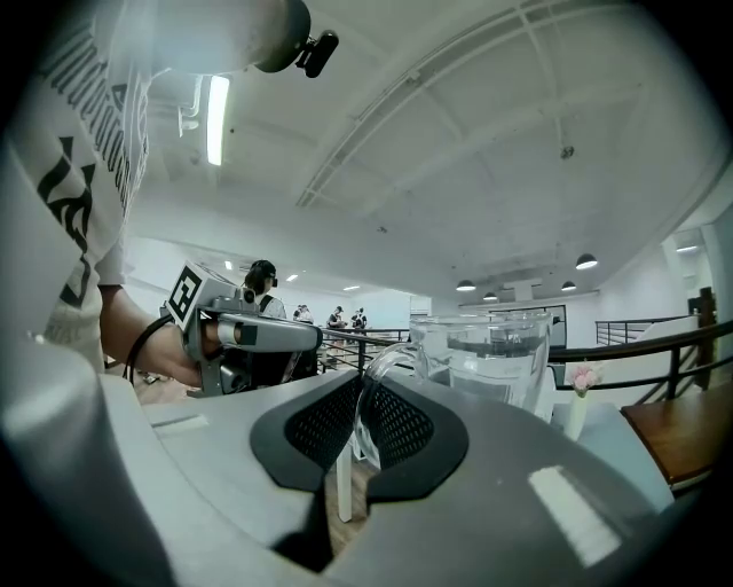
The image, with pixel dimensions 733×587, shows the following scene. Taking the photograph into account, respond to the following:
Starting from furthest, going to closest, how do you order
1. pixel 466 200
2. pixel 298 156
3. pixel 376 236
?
pixel 376 236
pixel 466 200
pixel 298 156

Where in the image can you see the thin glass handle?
(375,370)

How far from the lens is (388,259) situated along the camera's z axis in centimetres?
460.5

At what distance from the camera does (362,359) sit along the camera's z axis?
6.870 feet

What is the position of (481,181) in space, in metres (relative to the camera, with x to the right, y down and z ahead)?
(2.048, -1.905, 2.503)

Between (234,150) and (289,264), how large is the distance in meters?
2.287

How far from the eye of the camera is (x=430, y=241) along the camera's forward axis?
15.134 feet

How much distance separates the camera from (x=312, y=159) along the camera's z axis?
2.165 m

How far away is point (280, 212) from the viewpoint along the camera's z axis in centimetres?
306.9

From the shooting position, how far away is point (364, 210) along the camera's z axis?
3.606 metres

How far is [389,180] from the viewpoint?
9.180 feet

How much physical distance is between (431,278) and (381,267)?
81.56 inches

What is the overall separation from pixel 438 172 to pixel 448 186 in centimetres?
40.0

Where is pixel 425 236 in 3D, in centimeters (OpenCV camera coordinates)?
(154.2, -135.9, 442.2)

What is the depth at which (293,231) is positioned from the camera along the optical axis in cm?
327.2

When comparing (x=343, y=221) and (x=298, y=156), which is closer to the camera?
(x=298, y=156)

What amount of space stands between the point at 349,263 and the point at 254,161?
110.40 inches
